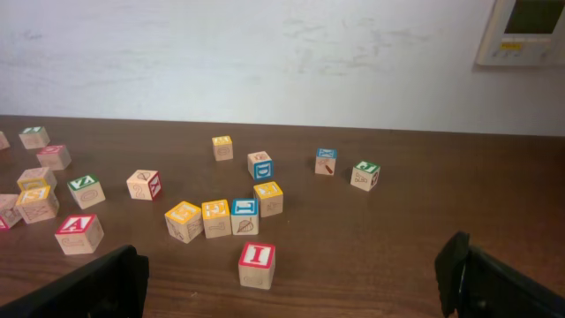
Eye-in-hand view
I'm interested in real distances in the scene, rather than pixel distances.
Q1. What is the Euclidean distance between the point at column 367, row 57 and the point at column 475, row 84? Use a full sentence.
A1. The 3D distance between the point at column 367, row 57 and the point at column 475, row 84 comes to 22.2 cm.

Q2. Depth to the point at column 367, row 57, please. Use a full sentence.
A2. The distance between the lens and the point at column 367, row 57 is 54.9 cm.

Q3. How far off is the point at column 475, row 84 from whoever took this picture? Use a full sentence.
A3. The camera is separated from the point at column 475, row 84 by 56.0 cm.

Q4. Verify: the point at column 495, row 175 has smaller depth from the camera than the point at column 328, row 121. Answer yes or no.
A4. Yes.

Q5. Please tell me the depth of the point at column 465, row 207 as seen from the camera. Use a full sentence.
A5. As far as I can tell, the point at column 465, row 207 is 39.0 cm from the camera.

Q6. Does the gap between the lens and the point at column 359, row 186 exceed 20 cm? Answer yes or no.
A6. Yes.

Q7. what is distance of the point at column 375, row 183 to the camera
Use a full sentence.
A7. The depth of the point at column 375, row 183 is 43.0 cm.

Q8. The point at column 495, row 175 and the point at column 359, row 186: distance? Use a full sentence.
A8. Measured point to point, the point at column 495, row 175 and the point at column 359, row 186 are 23.5 cm apart.

